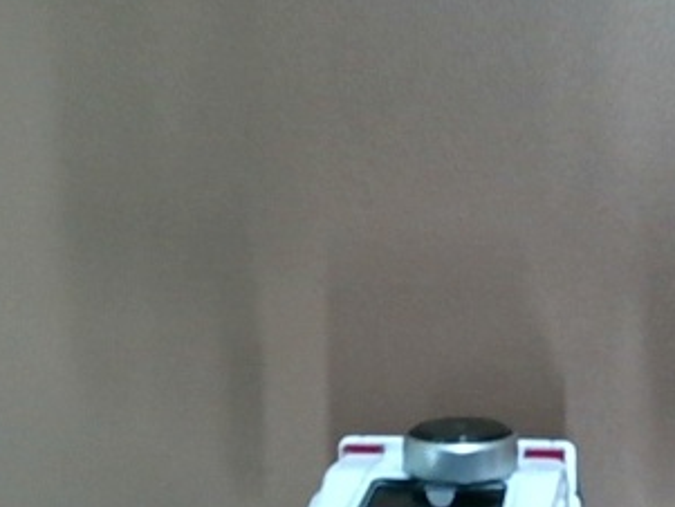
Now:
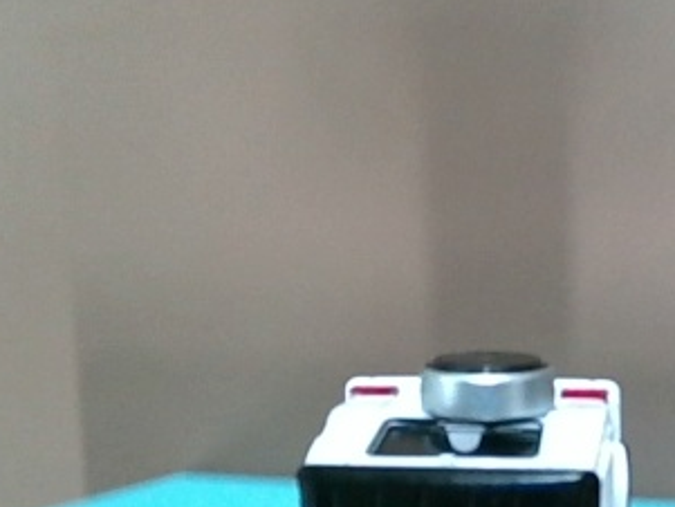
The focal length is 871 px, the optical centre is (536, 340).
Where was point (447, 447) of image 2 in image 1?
moved
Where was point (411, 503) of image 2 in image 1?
moved
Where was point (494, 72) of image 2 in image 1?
[308, 331]
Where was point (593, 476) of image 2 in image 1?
moved
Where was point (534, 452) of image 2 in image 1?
moved
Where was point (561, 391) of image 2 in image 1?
moved
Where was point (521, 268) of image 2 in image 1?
out of view
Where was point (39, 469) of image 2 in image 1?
out of view
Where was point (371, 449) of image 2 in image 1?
moved
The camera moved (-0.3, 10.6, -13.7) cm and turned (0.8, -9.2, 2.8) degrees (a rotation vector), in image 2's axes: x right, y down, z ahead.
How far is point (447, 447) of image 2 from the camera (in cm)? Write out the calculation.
Match in image 1: it moved, so can't triangulate
Depth: about 13.0 cm
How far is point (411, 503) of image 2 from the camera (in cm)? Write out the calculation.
Match in image 1: it moved, so can't triangulate
Depth: about 12.0 cm
